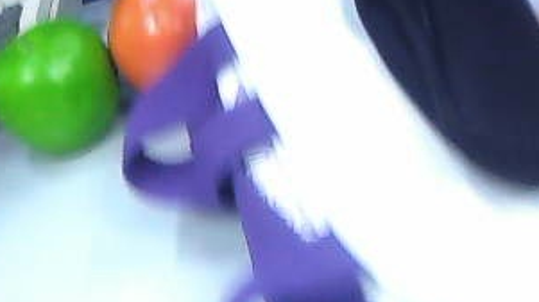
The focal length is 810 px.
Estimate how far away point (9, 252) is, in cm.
44.6
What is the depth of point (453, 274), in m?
0.261
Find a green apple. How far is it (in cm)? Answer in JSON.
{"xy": [47, 84], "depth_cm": 46.7}
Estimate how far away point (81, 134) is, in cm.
48.9
